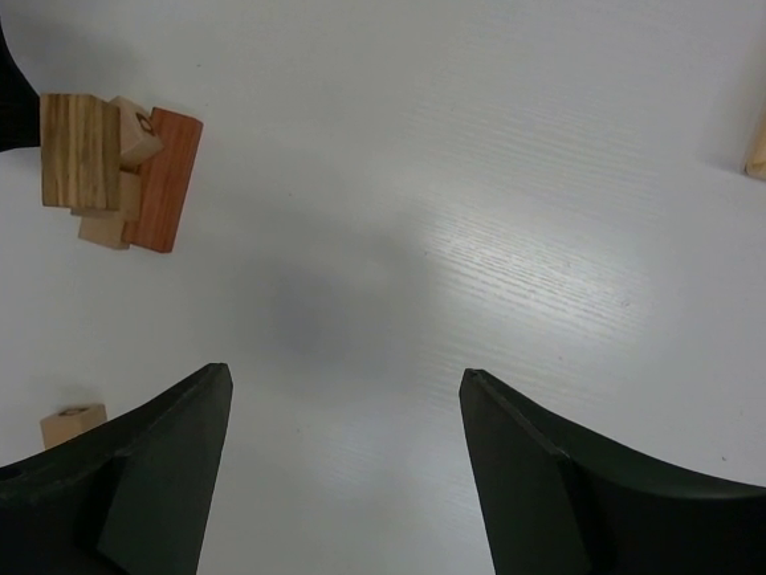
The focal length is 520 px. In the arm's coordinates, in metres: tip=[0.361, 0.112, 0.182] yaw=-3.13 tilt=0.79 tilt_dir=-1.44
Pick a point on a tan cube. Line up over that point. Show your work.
Tan cube: at (72, 421)
Where the gripper would land: (378, 313)
Gap right in the image ≈ -0.202 m
Gap up in the image ≈ -0.072 m
Image right, in the arm's axes = (cos(yaw), sin(yaw)) = (cos(-3.13), sin(-3.13)) = (-1.000, -0.012)
Image up, in the arm's axes = (-sin(yaw), cos(yaw)) = (0.012, -1.000)
Move = gap right × image right + gap up × image up = -0.202 × (-1.000, -0.012) + (-0.072) × (0.012, -1.000) = (0.201, 0.074) m
New position = tip + move = (0.361, 0.112) + (0.201, 0.074) = (0.562, 0.186) m
Distance to move = √(0.201² + 0.074²) = 0.214 m
Already lined up (within 0.02 m)? 0.214 ≥ 0.02, so no
